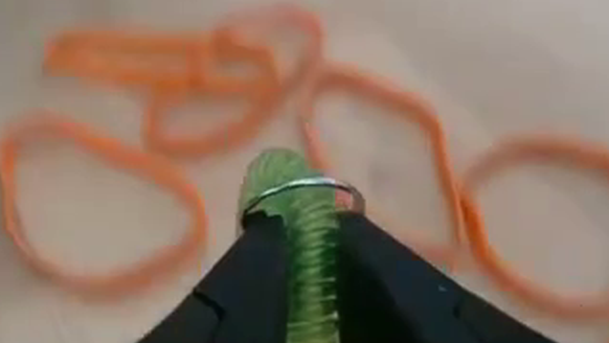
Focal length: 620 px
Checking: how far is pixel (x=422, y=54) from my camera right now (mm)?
Approx. 229 millimetres
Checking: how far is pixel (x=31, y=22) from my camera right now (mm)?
Approx. 217 millimetres
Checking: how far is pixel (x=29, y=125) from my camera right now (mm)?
Approx. 189 millimetres
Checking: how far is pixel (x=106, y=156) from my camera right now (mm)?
Approx. 187 millimetres
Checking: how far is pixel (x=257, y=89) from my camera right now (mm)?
Approx. 210 millimetres
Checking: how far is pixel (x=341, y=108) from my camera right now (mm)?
Approx. 210 millimetres
